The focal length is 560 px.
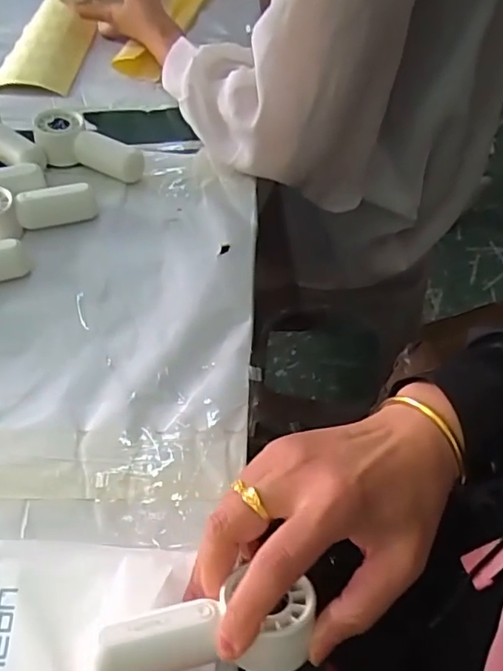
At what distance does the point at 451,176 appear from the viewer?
0.67 meters

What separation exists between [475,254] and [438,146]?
95.7cm

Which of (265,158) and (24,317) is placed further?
(265,158)

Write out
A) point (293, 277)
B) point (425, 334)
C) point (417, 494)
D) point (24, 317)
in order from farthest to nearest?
point (293, 277), point (425, 334), point (24, 317), point (417, 494)

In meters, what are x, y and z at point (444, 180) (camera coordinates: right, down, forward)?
(0.216, -0.171, 0.667)

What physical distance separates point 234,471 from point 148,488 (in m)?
0.06

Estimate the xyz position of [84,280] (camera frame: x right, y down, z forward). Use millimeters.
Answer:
(-136, -43, 455)

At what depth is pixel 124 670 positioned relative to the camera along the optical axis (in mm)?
247

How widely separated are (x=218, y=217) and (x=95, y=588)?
0.32 meters

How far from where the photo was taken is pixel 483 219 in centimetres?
162.0

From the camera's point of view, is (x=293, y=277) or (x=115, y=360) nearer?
(x=115, y=360)

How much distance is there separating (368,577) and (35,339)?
28.8 centimetres

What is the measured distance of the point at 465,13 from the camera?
0.53 metres

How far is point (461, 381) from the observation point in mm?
349

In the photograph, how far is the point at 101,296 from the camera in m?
0.45

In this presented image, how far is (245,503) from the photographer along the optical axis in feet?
0.90

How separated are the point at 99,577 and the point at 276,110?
1.180 feet

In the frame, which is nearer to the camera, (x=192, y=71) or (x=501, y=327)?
(x=501, y=327)

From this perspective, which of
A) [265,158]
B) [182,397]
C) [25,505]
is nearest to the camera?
[25,505]

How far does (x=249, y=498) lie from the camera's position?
275 millimetres

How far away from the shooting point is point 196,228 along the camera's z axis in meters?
0.50

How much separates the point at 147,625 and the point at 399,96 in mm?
498

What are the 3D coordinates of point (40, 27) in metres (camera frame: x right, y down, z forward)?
(-0.242, -0.349, 0.668)
